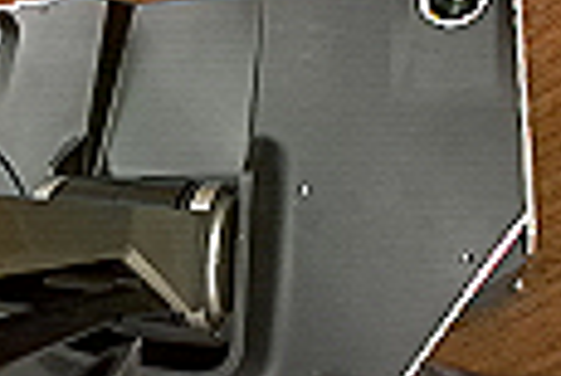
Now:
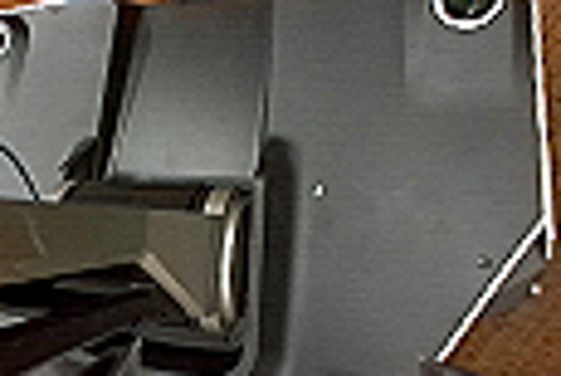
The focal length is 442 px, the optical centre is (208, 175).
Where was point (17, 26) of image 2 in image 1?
[7, 25]
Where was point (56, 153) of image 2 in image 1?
[45, 150]
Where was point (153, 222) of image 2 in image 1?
[139, 218]
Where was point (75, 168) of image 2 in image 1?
[65, 163]
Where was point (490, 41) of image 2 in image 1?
[473, 40]
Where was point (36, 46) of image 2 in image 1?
[26, 45]
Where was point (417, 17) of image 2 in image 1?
[402, 16]
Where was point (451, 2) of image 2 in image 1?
[436, 1]
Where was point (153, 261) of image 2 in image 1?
[137, 256]
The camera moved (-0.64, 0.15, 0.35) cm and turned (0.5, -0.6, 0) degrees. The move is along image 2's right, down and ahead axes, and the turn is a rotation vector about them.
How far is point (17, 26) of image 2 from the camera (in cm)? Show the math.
Match in image 1: (7, 25)
Lens distortion: small
Without the rotation = (7, 25) rotated by (-0.5, 0.6, 0) degrees = (13, 30)
Disparity in x = 13 - 17 = -4 px, too small to triangulate
Depth ~ 56.1 cm
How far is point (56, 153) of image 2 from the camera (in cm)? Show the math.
Match in image 1: (45, 150)
Lens distortion: small
Without the rotation = (45, 150) rotated by (-0.5, 0.6, 0) degrees = (50, 154)
Disparity in x = 50 - 56 = -6 px, too small to triangulate
Depth ~ 50.5 cm
